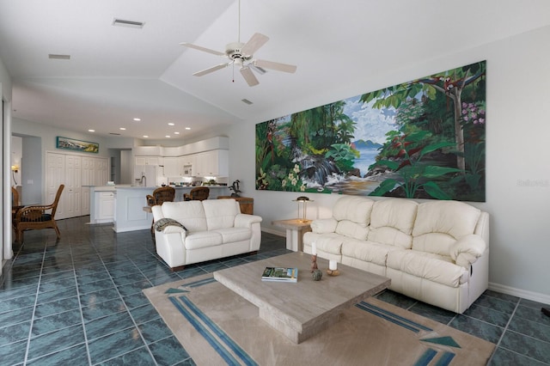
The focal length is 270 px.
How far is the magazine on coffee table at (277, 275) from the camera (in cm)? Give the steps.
Endpoints: (262, 273), (297, 275)
Actual span ≈ 31.8 cm
Span in pixels = √((297 - 262)² + (275 - 273)²) = 35 px
Distance from the camera = focal length × actual span / span in pixels = 270 × 31.8 / 35 = 245.3 cm
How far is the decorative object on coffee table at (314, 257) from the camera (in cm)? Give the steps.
Endpoints: (314, 241), (313, 272)
Actual span ≈ 29.3 cm
Span in pixels = √((314 - 313)² + (272 - 241)²) = 31 px
Distance from the camera = focal length × actual span / span in pixels = 270 × 29.3 / 31 = 255.2 cm
